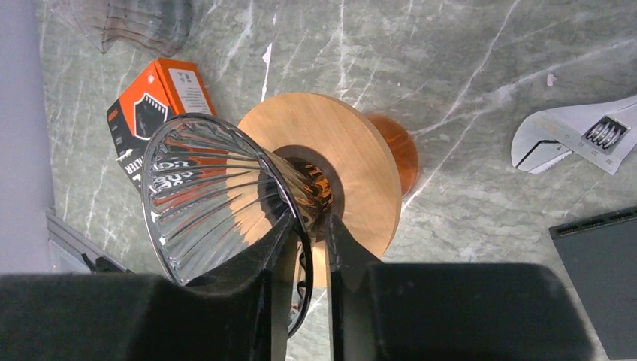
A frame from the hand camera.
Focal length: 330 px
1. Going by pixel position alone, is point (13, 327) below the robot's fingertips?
Yes.
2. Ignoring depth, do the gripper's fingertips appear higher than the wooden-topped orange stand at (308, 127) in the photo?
No.
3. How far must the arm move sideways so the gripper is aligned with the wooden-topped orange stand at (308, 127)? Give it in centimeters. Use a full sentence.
The lateral move that lines the hand up with the wooden-topped orange stand at (308, 127) is 0.4 centimeters to the left.
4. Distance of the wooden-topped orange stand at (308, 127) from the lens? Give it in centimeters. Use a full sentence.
The z-distance from the camera to the wooden-topped orange stand at (308, 127) is 18.4 centimeters.
